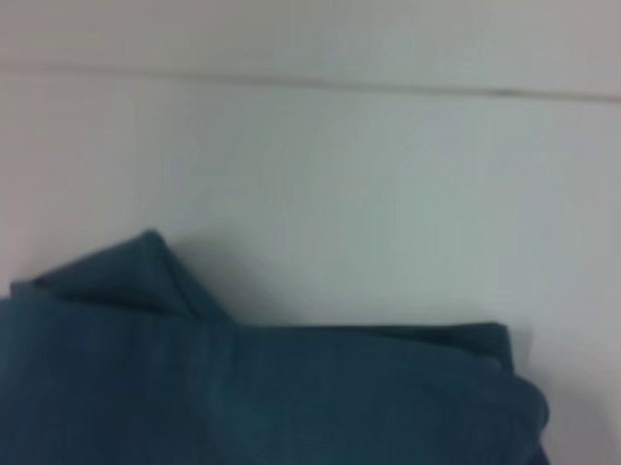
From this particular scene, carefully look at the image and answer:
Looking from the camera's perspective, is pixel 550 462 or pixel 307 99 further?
pixel 307 99

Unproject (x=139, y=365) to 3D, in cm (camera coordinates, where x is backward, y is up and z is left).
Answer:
(-30.6, -6.1, 7.8)

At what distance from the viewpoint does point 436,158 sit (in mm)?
334

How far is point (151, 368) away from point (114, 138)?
0.541 feet

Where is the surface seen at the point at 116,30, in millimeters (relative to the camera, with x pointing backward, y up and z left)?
(-457, 137, 131)

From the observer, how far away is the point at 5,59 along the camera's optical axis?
478 mm

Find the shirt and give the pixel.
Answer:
(247, 402)

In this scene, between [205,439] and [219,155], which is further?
[219,155]

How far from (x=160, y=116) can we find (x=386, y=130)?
0.470 ft

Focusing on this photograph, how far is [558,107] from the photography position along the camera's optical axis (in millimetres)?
328

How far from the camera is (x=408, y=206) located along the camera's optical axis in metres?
0.325

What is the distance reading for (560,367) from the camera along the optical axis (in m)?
0.266

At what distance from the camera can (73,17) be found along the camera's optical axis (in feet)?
1.570

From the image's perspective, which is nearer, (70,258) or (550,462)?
(550,462)

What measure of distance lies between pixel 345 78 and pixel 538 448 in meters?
0.223

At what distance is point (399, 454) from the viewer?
10.33 inches

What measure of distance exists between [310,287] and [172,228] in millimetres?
90

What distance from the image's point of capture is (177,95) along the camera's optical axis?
16.18 inches
